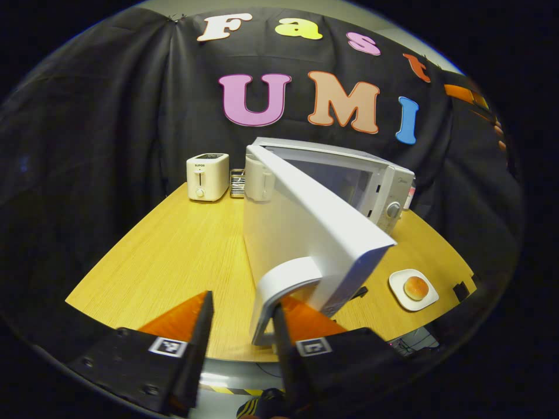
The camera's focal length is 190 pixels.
1. Is the door handle @ column 278, row 288 or is the microwave oven @ column 355, row 174 the farther one from the camera?
microwave oven
2. How far are the microwave oven @ column 355, row 174 and the door handle @ column 278, row 288 from each other, in cm? Number only.
46.6
3. Estimate how far from the lens pixel column 229, row 150 is. [cm] Number only.
77.7
4. how far away is pixel column 342, row 250 from the camera in this shot
[cm] Number only.
9.7
5. Estimate how far from the lens pixel column 257, row 195 is. [cm] Number only.
27.9
